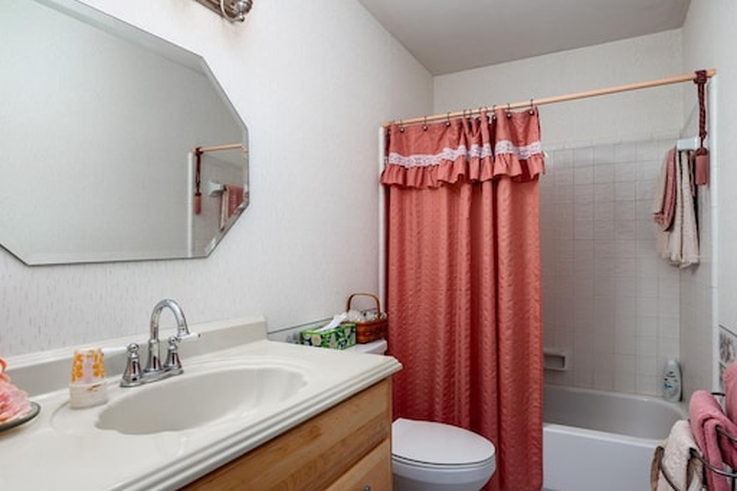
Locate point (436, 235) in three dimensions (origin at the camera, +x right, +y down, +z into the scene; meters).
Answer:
(0.34, -0.05, 2.07)

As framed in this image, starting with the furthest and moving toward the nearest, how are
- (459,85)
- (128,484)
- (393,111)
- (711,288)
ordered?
(459,85), (393,111), (711,288), (128,484)

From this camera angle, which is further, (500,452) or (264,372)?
(500,452)

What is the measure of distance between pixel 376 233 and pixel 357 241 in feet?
0.61

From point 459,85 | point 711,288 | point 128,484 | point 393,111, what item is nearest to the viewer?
point 128,484

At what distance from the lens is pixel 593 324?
8.17 ft

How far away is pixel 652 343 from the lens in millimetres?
2333

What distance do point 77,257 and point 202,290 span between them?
35 cm

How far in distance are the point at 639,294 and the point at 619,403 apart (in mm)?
628

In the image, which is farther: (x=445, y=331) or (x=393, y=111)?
(x=393, y=111)

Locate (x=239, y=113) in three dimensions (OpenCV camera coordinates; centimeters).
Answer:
(-43, -45, 147)

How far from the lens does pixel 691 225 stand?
1.80 metres

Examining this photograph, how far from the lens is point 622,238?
7.93ft

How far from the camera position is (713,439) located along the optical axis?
99cm

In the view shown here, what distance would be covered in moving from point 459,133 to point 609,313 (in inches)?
56.0

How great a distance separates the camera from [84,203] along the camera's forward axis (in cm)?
108

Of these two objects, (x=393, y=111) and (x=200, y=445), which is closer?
(x=200, y=445)

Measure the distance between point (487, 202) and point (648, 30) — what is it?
1496 millimetres

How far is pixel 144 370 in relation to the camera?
104 centimetres

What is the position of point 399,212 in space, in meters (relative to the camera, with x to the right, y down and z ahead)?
(0.16, -0.17, 2.20)

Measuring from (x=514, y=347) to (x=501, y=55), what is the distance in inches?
72.2

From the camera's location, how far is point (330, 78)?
1.93 metres

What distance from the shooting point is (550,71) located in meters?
2.63
